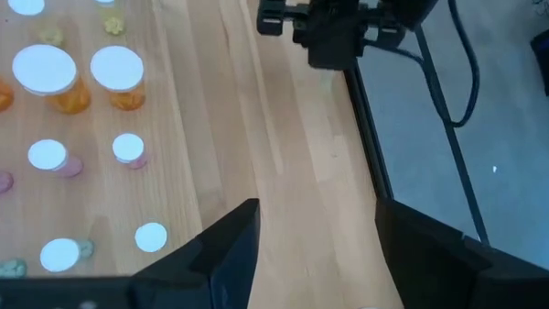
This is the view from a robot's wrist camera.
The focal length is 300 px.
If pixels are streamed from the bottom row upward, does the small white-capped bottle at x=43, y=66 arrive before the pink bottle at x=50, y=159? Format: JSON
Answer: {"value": "no"}
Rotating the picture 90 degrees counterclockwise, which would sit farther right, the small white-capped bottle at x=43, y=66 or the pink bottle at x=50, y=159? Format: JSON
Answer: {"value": "the pink bottle"}
